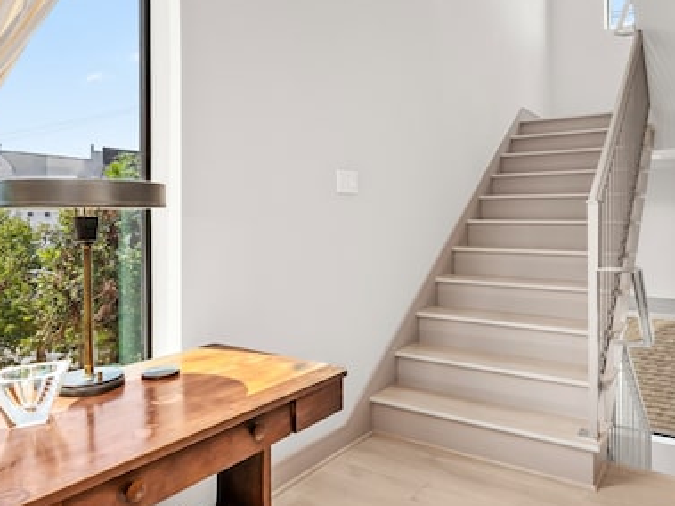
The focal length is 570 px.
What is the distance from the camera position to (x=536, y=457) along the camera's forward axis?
8.28 ft

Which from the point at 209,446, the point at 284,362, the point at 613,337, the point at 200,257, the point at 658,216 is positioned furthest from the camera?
the point at 658,216

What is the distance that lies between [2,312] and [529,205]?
126 inches

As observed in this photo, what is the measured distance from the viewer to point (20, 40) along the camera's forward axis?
1.45 metres

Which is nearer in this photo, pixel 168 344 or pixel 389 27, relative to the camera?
pixel 168 344

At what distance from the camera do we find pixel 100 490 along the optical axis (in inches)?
46.5

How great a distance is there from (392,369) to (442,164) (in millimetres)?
1403

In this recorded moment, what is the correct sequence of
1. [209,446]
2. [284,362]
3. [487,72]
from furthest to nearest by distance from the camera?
[487,72], [284,362], [209,446]

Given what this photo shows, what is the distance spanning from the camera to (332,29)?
271 cm

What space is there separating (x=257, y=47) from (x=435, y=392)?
1970 millimetres

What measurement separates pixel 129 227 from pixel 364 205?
4.14ft

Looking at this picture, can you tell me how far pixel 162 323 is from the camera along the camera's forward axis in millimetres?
2125

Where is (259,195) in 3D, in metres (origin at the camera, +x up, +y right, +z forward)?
(0.24, -0.31, 2.38)

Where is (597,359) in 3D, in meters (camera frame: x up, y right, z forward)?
(-0.47, 1.16, 2.43)

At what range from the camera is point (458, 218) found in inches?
154

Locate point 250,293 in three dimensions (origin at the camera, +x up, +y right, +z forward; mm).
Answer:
(-158, -343, 2358)

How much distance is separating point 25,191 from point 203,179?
0.83m

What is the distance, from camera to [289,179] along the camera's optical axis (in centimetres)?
252

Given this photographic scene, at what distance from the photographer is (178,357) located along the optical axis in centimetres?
193

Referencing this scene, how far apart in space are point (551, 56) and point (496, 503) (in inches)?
195

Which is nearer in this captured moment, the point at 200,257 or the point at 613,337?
the point at 200,257

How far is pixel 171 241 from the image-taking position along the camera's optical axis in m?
2.10

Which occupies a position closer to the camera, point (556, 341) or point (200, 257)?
point (200, 257)
